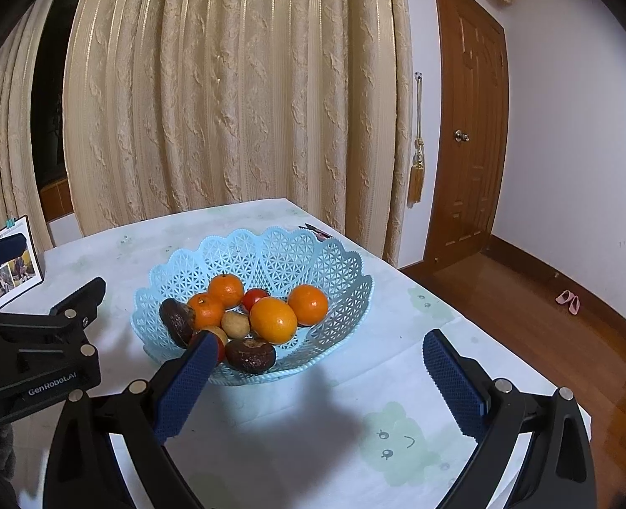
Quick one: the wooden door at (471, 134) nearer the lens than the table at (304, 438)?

No.

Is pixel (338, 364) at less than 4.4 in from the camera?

No.

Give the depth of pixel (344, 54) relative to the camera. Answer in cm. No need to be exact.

The camera is 66 cm from pixel (344, 54).

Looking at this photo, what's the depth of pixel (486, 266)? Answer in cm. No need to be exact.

The depth is 180 cm.

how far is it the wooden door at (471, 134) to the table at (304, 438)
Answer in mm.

Roughly 1809 mm in a straight line.

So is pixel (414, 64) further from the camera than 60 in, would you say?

No.

